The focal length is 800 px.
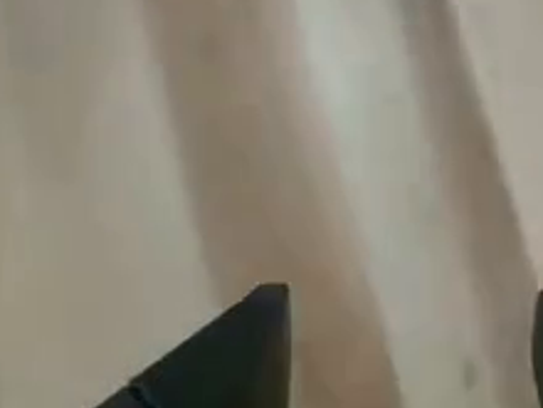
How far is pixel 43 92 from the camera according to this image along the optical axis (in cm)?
24.0

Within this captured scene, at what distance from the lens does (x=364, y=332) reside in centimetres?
21.6

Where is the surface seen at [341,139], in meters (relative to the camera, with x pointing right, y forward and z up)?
(0.020, 0.227, 0.018)

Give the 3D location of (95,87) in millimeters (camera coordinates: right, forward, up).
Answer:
(-51, 239, 34)

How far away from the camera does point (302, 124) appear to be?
22.9 cm

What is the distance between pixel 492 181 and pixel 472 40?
42mm

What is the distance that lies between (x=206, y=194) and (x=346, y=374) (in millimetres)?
64

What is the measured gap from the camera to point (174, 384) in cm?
7.8

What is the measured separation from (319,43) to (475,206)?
0.214 feet

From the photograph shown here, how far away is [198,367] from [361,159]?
0.15 m

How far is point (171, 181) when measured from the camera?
23.1 cm

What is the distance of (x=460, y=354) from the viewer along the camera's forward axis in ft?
0.69

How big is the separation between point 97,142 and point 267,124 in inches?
1.94

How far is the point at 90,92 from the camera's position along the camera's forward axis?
239 millimetres

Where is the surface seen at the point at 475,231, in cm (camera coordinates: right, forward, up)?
(5.7, 21.8, -0.8)

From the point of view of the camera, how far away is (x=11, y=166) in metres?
0.24

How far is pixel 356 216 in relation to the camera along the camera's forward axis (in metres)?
0.22

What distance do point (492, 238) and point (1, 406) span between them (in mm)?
142
